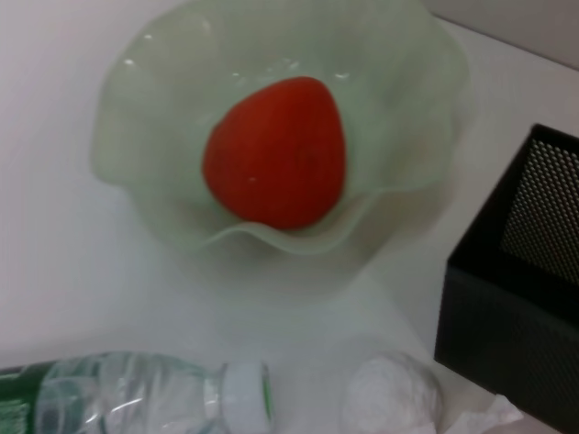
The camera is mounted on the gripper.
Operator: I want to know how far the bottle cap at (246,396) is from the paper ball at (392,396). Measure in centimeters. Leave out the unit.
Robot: 7.3
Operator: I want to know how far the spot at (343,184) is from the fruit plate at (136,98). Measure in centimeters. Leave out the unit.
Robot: 14.7
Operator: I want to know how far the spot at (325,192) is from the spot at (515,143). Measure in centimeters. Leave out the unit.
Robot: 12.6
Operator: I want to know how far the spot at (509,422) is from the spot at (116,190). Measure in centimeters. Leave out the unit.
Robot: 27.0
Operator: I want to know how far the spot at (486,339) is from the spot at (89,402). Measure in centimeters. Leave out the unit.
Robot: 16.8
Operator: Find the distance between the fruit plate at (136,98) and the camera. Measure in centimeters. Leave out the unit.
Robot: 36.2
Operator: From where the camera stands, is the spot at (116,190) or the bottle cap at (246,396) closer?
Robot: bottle cap at (246,396)
